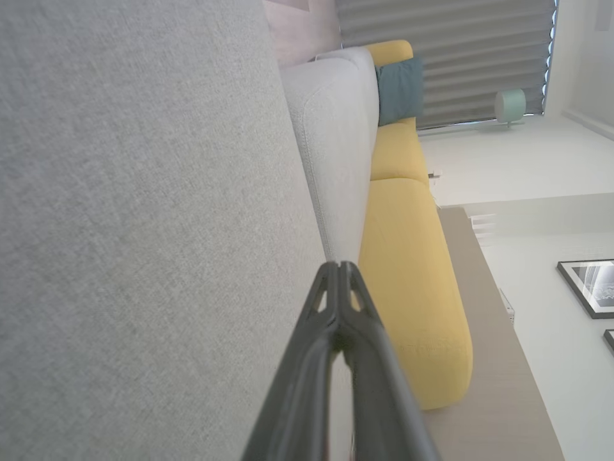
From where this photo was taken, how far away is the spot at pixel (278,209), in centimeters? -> 31.3
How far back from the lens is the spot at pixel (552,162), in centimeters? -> 215.1
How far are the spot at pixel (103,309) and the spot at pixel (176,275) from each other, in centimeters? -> 4.2
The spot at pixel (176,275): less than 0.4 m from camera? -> Yes.
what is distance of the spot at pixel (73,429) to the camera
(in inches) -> 4.9
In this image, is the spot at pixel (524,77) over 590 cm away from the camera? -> No.
